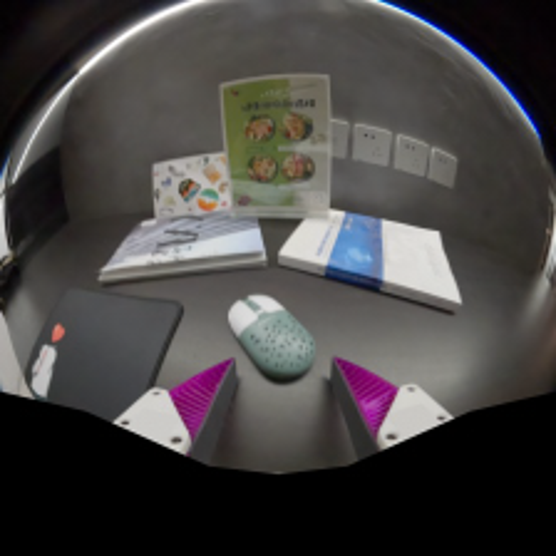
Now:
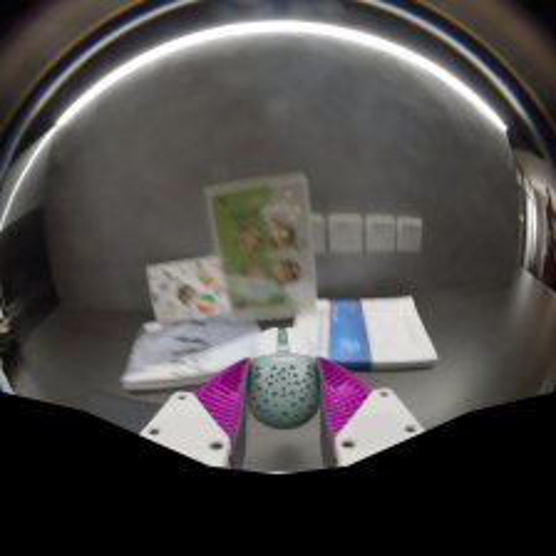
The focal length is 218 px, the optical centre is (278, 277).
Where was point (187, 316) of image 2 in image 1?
[186, 212]
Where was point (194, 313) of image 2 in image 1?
[194, 210]
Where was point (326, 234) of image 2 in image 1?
[349, 140]
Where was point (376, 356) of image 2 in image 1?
[388, 275]
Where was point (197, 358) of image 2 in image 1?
[180, 249]
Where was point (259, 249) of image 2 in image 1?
[270, 140]
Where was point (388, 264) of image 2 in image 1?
[416, 190]
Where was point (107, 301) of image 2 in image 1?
[113, 207]
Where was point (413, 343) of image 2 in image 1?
[435, 276]
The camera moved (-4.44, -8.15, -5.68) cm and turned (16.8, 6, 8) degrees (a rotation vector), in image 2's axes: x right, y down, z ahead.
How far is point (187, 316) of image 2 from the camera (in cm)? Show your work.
Same point in image 1: (186, 212)
Lens distortion: too large to triangulate
Depth by eye ≈ 53.2 cm
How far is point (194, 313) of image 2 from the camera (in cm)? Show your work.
Same point in image 1: (194, 210)
Lens distortion: too large to triangulate
Depth by eye ≈ 53.6 cm
